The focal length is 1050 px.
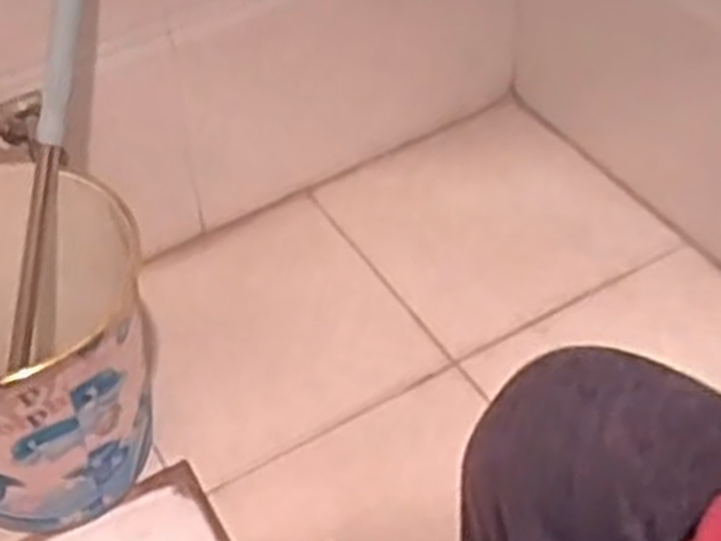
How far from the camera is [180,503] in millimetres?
1018

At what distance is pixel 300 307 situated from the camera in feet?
3.859

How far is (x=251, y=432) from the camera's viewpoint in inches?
43.01

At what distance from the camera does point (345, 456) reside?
103.7 centimetres

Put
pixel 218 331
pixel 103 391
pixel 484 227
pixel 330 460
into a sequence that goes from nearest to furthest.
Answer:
pixel 103 391, pixel 330 460, pixel 218 331, pixel 484 227

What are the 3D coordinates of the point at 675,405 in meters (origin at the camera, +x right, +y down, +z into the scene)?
(0.128, 0.055, 0.450)

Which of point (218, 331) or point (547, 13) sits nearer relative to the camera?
point (218, 331)

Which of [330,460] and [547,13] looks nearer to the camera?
[330,460]

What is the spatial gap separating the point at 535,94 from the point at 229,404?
1.967 ft

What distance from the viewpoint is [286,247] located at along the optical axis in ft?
4.042

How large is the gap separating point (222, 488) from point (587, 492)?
641mm

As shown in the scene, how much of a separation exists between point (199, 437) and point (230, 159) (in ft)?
1.151

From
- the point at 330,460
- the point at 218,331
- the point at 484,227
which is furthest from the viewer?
the point at 484,227

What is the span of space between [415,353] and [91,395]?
16.03 inches

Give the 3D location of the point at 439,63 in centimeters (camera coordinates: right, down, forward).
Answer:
(10.0, -26.3, 134.9)

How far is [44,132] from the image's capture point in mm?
932

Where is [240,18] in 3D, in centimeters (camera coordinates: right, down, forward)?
(-12.6, -26.5, 109.4)

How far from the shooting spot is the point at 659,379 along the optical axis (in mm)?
457

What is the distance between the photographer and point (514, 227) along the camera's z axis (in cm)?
127.6

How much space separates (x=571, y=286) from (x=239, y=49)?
17.95 inches

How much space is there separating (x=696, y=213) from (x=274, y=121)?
1.610ft

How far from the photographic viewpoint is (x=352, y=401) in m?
1.120

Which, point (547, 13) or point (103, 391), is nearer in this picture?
point (103, 391)
